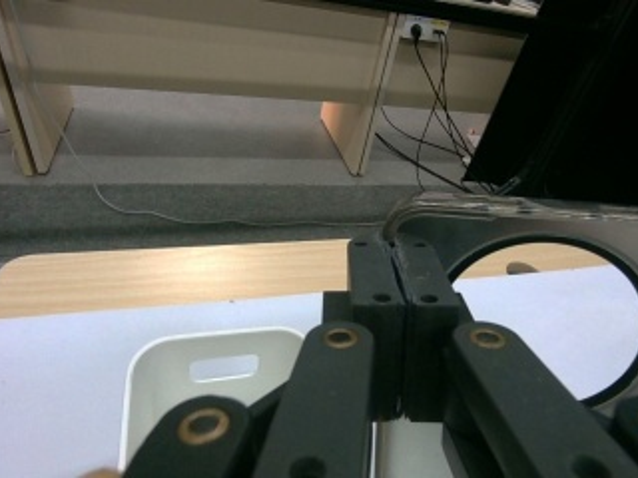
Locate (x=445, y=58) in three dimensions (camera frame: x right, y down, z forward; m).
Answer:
(0.473, -0.672, 1.578)

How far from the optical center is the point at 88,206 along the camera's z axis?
4.898ft

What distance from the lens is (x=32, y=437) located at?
284 millimetres

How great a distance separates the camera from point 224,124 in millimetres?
2088

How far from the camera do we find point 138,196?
5.147 feet

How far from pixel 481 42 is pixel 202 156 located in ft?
3.909

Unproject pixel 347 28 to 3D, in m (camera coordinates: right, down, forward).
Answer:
(0.101, -0.723, 1.480)

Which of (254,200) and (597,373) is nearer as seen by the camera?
(597,373)

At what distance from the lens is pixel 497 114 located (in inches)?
56.41

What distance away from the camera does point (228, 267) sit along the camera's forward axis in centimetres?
45.1

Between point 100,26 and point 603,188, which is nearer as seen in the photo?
point 603,188

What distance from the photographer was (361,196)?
70.00 inches

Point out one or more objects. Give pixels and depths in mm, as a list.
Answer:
- bin (158, 389): 256 mm

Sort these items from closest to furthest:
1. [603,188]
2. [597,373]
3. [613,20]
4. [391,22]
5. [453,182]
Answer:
[597,373], [613,20], [603,188], [391,22], [453,182]

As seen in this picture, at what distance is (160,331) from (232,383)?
0.111 metres

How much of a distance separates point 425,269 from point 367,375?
3.6 centimetres

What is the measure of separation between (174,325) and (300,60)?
1.364 m

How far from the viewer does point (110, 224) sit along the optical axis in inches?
56.77
